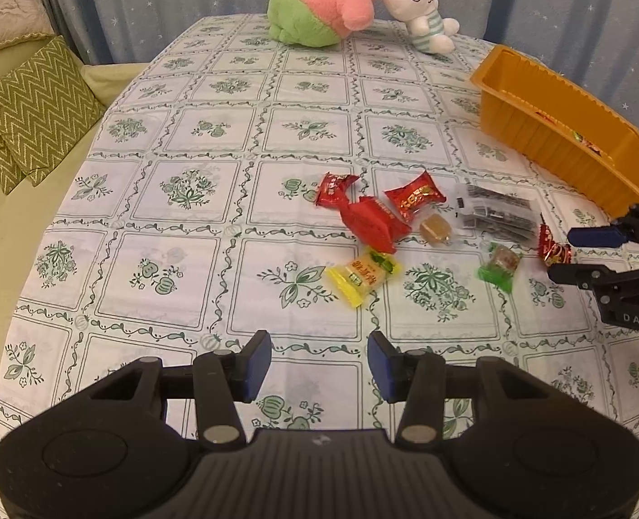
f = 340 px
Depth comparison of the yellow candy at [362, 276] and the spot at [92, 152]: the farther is the spot at [92, 152].
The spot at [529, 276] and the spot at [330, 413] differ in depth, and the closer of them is the spot at [330, 413].
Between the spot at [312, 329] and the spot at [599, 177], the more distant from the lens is the spot at [599, 177].
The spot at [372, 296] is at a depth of 222 mm.
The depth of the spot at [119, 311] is 203 mm.
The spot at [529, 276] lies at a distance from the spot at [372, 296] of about 136 mm.
